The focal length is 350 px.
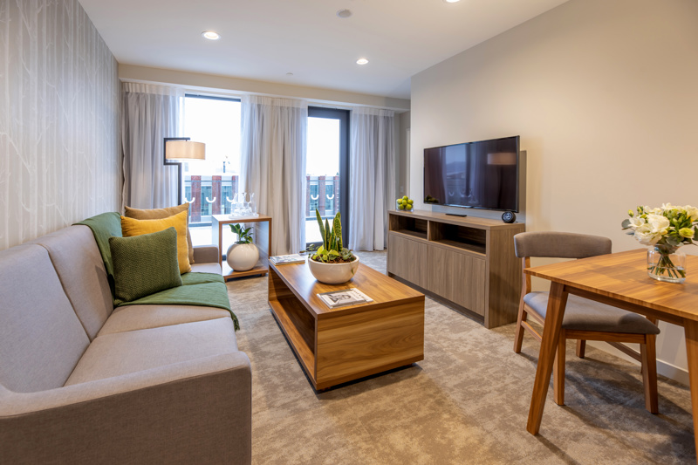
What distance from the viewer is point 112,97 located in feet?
12.0

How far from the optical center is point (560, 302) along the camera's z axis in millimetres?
1460

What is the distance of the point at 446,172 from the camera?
3.63m

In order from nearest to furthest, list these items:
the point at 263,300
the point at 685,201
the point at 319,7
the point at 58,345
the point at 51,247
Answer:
the point at 58,345 < the point at 51,247 < the point at 685,201 < the point at 319,7 < the point at 263,300

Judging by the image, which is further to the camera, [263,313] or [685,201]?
[263,313]

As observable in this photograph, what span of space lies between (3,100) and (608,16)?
348cm

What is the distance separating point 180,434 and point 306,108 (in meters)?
4.76

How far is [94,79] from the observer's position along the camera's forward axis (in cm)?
300

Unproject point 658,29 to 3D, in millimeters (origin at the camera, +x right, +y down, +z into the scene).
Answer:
(1858, -1221, 2088)

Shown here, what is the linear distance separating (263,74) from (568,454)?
14.9ft

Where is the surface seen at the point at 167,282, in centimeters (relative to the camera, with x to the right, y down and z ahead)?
(-114, 31, 218)

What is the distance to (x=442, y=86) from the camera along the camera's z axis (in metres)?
3.80

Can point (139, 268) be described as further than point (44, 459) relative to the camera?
Yes

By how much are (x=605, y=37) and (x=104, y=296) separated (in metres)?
3.50

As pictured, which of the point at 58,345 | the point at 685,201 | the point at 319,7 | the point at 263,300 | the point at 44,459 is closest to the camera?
the point at 44,459

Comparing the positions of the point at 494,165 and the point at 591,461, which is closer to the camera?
the point at 591,461

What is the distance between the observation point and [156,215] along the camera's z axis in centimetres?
285

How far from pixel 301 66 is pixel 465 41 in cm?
183

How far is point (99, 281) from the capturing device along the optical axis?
1.86 metres

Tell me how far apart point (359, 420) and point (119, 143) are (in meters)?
4.18

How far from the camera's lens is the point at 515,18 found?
283 centimetres

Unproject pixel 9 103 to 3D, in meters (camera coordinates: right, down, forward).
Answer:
(-1.58, -0.60, 1.62)

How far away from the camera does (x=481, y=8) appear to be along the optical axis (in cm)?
268
